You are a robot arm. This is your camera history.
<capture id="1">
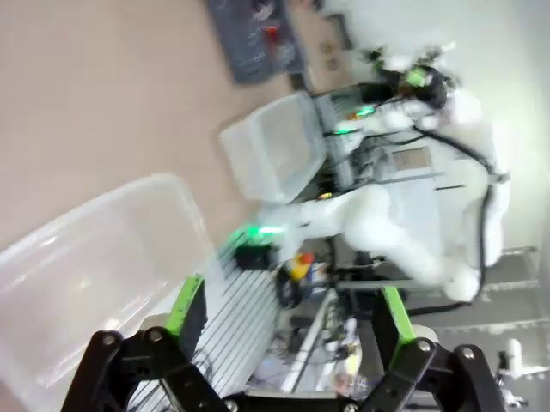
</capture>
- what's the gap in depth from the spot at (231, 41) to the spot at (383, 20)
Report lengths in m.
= 1.981
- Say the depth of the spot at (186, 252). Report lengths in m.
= 0.539
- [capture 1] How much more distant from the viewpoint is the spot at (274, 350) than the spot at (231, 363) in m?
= 0.177
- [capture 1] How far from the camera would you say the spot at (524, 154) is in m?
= 2.640
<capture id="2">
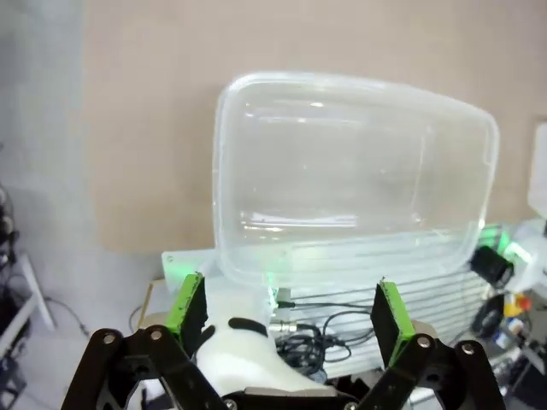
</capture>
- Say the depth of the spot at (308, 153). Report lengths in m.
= 0.379
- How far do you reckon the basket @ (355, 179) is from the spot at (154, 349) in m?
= 0.356
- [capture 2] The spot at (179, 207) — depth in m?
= 0.377
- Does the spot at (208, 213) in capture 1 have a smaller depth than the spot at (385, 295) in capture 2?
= Nope.
